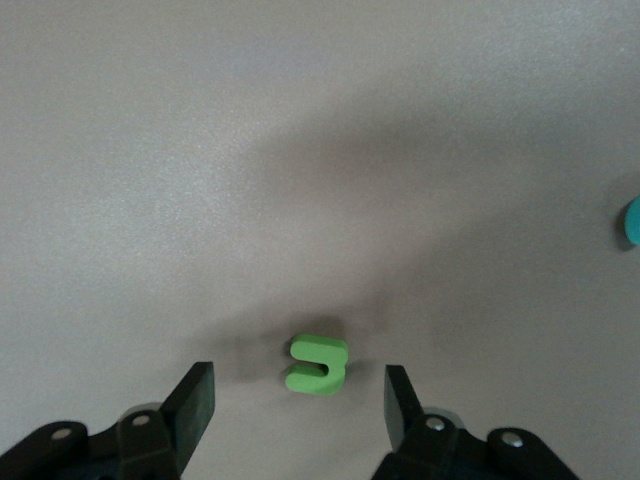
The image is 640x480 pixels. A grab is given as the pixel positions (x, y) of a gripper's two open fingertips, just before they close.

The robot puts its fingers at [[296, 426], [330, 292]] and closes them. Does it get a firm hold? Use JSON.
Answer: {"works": true}

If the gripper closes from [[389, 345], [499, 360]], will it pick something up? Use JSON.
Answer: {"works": false, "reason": "misses"}

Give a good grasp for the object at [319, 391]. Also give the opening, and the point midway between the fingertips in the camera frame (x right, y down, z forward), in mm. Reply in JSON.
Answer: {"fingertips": [[262, 354], [370, 372]], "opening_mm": 46, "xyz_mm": [-3, 51, 165]}

